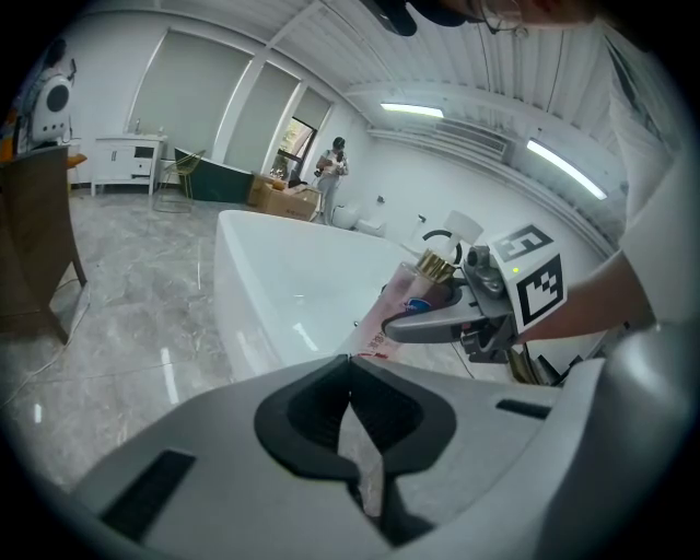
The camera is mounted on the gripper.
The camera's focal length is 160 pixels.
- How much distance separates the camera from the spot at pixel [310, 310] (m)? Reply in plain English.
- Along the camera's viewing axis, the spot at pixel [310, 310] is 1.06 meters out.
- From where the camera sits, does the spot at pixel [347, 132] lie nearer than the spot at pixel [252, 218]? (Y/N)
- N.
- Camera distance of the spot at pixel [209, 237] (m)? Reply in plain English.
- Seen from the camera, the spot at pixel [209, 237] lies at a depth of 1.28 meters.
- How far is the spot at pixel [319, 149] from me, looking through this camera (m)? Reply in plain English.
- The spot at pixel [319, 149] has a depth from the camera of 3.29 meters.
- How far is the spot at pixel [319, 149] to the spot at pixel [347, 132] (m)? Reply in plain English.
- In the real scene, the spot at pixel [319, 149] and the spot at pixel [347, 132] are separated by 0.85 meters, point to point.
